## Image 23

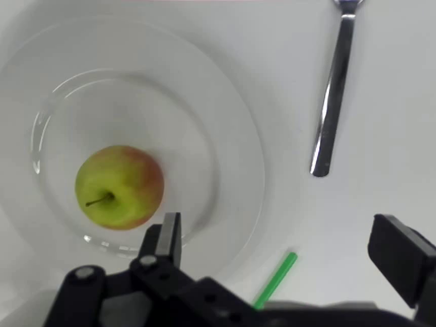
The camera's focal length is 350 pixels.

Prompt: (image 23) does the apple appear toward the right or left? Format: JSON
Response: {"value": "left"}

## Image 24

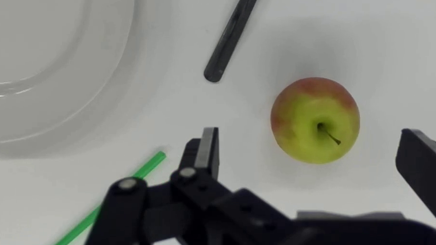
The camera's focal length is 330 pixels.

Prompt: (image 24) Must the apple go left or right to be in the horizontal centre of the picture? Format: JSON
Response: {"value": "left"}

